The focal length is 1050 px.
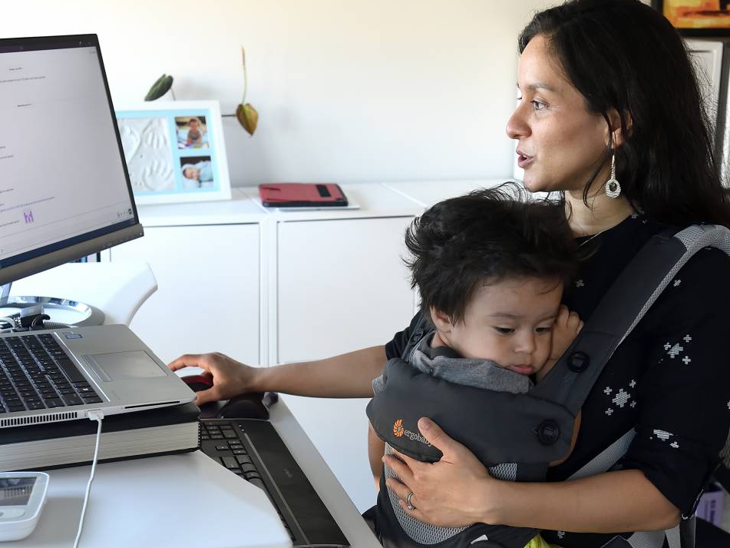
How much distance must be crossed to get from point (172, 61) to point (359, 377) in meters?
1.31

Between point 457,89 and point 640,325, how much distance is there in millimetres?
1667

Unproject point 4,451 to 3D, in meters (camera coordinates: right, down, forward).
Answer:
(-0.39, 0.19, 1.13)

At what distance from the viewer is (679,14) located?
2916mm

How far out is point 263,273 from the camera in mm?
2449

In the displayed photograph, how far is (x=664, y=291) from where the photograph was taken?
4.21 ft

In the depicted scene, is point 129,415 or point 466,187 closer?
point 129,415

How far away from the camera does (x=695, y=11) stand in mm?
2921

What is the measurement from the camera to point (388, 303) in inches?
100

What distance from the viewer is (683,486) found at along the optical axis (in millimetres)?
1248

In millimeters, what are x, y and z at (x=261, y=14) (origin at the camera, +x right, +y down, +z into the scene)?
(-262, -656, 2658)

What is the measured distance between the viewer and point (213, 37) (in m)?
2.64

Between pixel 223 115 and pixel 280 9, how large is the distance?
1.00 ft

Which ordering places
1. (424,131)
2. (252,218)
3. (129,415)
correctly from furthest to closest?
(424,131) → (252,218) → (129,415)

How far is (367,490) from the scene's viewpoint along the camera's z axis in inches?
106

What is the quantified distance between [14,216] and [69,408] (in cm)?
57

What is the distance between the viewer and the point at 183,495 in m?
1.12

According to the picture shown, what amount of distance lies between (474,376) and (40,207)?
820mm

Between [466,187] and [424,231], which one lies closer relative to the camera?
[424,231]

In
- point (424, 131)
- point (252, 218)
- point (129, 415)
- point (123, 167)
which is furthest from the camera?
point (424, 131)

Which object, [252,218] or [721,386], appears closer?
[721,386]

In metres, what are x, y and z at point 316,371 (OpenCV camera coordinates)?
(-0.07, 0.15, 1.60)

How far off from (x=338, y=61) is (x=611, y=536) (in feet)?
5.68
